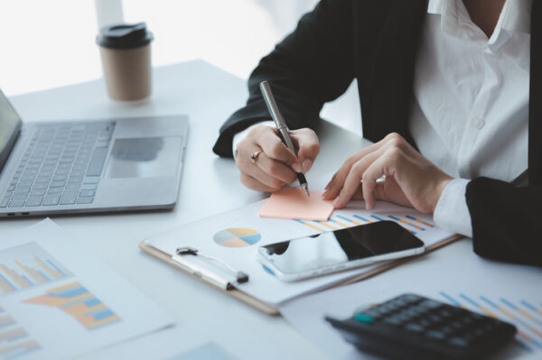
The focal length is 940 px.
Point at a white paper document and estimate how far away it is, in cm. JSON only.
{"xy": [260, 232], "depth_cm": 91.2}
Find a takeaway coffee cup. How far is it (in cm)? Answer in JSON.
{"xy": [126, 60], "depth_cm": 128.2}
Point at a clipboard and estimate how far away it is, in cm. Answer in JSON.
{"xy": [264, 305], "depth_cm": 80.2}
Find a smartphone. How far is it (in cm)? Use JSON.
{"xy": [339, 250], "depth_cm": 86.2}
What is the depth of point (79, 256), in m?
0.89
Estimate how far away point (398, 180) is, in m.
0.95
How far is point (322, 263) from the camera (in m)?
0.84
